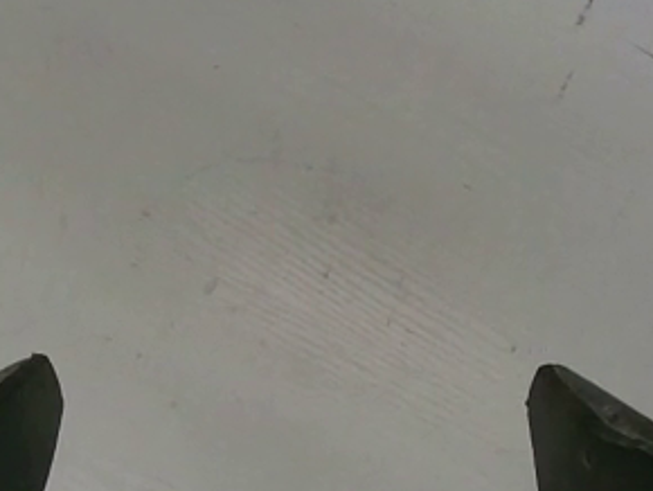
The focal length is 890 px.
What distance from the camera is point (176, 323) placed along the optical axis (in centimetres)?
35.5

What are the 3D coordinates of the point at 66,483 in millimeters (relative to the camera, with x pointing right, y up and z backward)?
(-103, -94, -343)

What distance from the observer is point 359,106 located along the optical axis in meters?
0.37

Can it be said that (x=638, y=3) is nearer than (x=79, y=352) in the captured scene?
No

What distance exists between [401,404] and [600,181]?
0.12m

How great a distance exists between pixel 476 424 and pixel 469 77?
144 mm

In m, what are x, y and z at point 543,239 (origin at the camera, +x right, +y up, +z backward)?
(0.090, 0.002, -0.366)

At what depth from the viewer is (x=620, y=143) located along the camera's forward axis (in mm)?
374

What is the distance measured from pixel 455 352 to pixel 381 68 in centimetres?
12.2

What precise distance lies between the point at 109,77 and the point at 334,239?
0.12m

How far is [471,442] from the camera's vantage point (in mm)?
352

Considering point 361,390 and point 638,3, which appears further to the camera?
point 638,3

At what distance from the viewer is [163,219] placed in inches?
14.20

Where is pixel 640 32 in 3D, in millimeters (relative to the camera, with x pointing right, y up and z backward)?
(135, 91, -381)

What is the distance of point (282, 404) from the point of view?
0.35m

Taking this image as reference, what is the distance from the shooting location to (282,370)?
1.160 feet

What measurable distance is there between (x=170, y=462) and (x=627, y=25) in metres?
0.27

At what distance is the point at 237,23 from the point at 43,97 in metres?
0.09

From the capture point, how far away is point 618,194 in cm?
37.0

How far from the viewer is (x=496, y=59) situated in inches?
14.83
